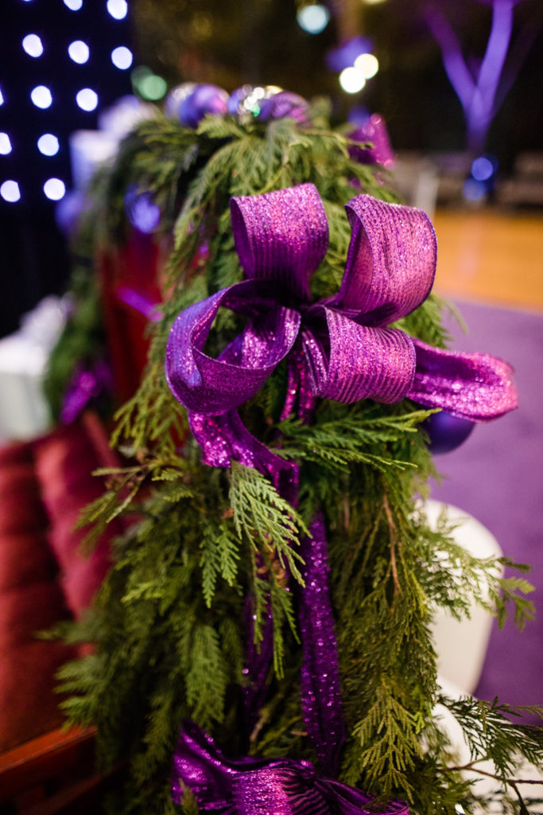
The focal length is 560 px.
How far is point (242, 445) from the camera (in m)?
0.40
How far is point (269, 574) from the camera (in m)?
0.45
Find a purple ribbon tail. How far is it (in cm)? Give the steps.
Position in the image: (320, 654)
Endpoints: (313, 520), (328, 774)
Apparent size = sqrt((328 - 313)**2 + (774 - 520)**2) = 254 px
True size ~ 20.3 cm
Depth = focal length * true size / apparent size = 560 * 20.3 / 254 = 44.8 cm
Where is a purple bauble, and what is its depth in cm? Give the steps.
Position in the image: (203, 104)
Endpoints: (179, 118), (226, 91)
Apparent size = sqrt((226 - 179)**2 + (118 - 91)**2) = 54 px
True size ~ 6.0 cm
Depth = focal length * true size / apparent size = 560 * 6.0 / 54 = 62.2 cm
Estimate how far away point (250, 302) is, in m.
0.43
